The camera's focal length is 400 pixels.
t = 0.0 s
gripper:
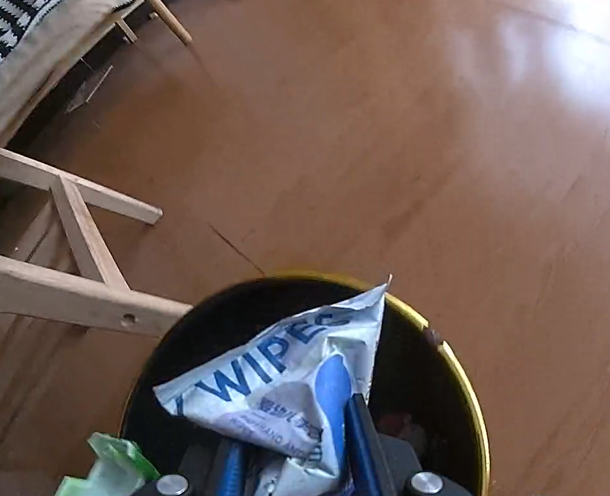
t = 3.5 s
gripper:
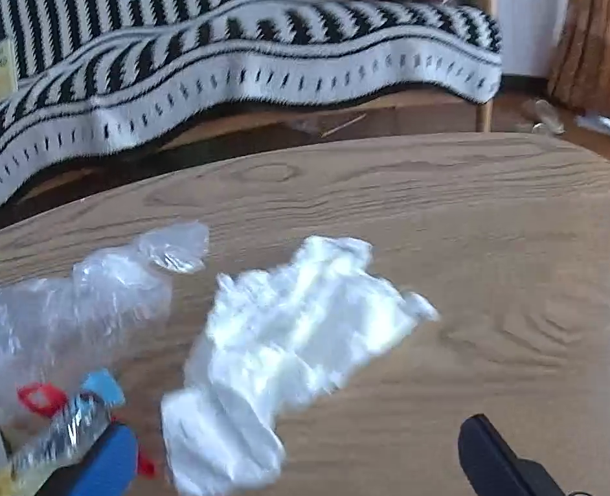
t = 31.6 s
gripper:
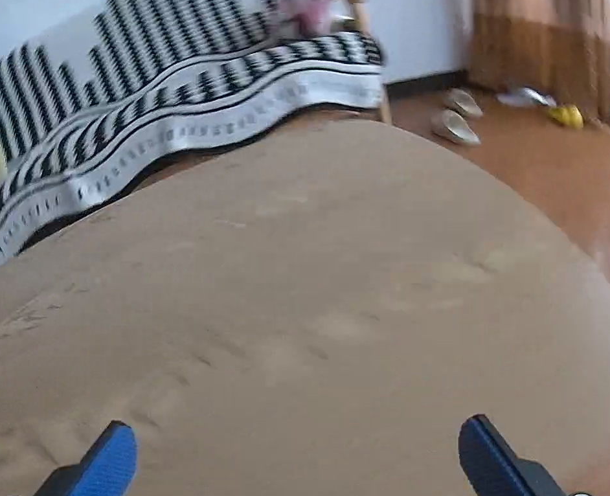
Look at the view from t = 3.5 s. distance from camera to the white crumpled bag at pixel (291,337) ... 15.1 centimetres
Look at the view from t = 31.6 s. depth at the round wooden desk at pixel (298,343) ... 23.7 centimetres
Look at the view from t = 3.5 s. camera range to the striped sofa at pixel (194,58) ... 70.3 centimetres
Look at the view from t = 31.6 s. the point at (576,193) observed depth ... 104.5 centimetres
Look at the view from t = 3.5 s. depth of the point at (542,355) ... 15.7 centimetres
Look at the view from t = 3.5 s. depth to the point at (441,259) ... 21.0 centimetres
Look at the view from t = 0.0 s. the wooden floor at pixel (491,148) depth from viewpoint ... 55.7 centimetres
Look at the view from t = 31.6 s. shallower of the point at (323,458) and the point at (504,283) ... the point at (323,458)
